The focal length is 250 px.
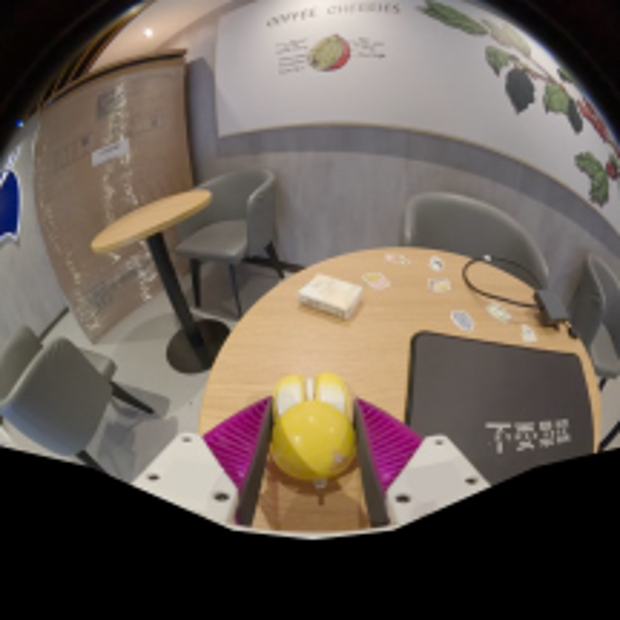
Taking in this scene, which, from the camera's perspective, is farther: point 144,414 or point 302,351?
point 144,414

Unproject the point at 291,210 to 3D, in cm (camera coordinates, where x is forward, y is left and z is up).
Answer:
(150.1, 11.9, 62.5)

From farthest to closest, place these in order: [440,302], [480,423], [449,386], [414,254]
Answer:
1. [414,254]
2. [440,302]
3. [449,386]
4. [480,423]

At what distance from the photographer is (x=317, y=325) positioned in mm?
283

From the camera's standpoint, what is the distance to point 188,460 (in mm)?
74

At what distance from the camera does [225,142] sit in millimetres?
1346

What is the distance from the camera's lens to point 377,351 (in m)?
0.248

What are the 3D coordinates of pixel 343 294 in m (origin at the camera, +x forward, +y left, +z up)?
(0.294, -0.039, 0.019)

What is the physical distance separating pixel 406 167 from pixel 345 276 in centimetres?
104.1

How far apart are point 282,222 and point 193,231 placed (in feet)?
1.978

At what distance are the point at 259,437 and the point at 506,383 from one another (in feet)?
0.811

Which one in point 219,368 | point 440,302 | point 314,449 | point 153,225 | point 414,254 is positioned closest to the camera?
point 314,449

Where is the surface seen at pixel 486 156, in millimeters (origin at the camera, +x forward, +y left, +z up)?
(782, -835, 735)

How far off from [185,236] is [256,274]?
0.602 metres

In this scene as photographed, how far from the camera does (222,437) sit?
99 millimetres

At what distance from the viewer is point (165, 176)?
137.1cm

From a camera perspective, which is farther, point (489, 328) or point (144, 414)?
point (144, 414)

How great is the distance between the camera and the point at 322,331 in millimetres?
274

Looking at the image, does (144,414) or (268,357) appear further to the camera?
(144,414)

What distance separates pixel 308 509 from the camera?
135 mm

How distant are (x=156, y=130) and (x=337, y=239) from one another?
1499mm

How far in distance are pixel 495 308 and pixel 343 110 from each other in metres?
1.212

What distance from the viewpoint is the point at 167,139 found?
3.994 feet
